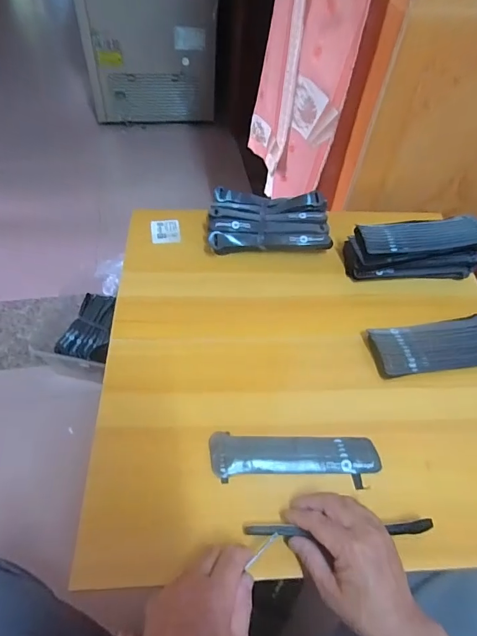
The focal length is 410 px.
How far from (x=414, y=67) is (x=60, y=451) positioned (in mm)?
1074

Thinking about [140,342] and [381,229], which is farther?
[381,229]

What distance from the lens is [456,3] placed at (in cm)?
57.2

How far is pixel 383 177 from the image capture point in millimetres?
792

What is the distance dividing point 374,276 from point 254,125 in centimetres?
52.2

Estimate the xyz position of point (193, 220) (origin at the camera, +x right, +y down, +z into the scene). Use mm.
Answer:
(-82, -179, 749)

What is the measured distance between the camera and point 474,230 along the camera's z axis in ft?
2.13

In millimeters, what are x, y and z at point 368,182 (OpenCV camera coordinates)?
(251, -262, 792)

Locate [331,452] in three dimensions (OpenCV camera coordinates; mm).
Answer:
(113, 163, 497)

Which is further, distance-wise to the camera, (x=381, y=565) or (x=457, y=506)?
(x=457, y=506)

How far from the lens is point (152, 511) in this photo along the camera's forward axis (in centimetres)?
44.8

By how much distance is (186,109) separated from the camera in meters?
1.82

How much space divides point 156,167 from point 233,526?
1841 mm

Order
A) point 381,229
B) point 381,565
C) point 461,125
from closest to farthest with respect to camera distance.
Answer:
point 381,565
point 381,229
point 461,125

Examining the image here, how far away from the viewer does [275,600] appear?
792 millimetres

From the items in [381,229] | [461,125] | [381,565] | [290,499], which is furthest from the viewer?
[461,125]

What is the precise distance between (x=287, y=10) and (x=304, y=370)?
64.3 cm

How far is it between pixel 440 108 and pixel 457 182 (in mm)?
178

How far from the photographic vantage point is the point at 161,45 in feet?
5.28

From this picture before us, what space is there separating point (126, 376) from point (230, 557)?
0.864 feet

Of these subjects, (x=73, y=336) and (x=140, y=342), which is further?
(x=73, y=336)

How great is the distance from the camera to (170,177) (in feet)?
6.57

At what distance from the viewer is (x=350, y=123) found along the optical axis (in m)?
0.77
